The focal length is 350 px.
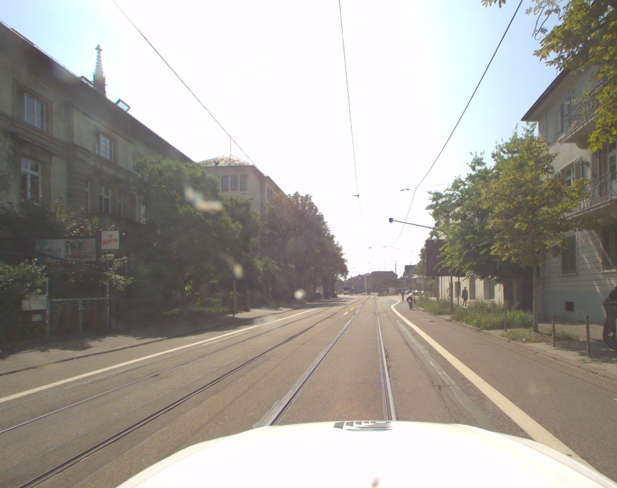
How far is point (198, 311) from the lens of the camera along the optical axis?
80.2 feet

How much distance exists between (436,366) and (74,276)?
611 inches

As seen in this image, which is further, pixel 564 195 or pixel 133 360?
pixel 564 195

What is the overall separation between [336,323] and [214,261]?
27.9 ft

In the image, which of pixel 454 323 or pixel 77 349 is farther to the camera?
pixel 454 323

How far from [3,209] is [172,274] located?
291 inches

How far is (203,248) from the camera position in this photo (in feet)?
66.5

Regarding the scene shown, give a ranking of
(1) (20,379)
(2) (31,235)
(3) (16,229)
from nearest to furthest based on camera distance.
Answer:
1. (1) (20,379)
2. (3) (16,229)
3. (2) (31,235)

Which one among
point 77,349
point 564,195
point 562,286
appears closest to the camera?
point 564,195

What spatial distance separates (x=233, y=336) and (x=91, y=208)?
14872mm

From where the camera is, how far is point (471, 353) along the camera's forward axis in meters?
7.85

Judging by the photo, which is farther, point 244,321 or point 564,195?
point 244,321

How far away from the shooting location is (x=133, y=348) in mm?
12413

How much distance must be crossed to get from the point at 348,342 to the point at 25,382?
7339mm

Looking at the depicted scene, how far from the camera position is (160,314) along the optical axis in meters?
18.8

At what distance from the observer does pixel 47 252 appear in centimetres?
1603

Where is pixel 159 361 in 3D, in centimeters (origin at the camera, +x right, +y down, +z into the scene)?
(-345, 278, 863)

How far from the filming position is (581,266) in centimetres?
1381

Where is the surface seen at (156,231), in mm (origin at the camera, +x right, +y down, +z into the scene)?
(-8277, -542, 21313)

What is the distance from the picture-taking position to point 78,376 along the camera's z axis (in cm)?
750

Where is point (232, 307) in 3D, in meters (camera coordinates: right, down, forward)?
(-5.67, 4.93, 27.76)

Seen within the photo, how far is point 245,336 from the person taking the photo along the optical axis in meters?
13.0

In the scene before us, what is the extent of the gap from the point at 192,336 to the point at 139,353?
174 inches
